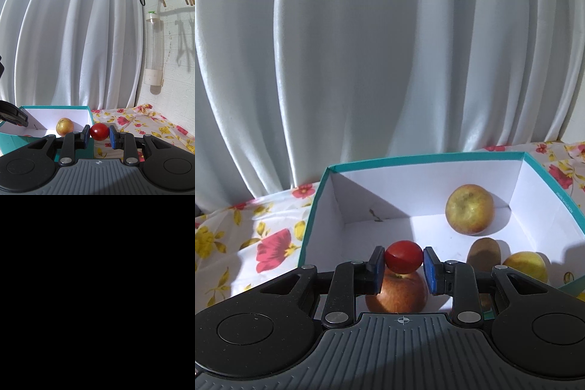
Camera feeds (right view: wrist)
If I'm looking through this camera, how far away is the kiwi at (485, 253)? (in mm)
244 mm

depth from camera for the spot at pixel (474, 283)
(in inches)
3.1 in

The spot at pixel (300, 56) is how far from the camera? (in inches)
10.2 in

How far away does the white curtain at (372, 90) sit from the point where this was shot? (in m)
0.352 m

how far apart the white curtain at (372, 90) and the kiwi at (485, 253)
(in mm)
306 mm

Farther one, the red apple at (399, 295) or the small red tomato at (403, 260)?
The red apple

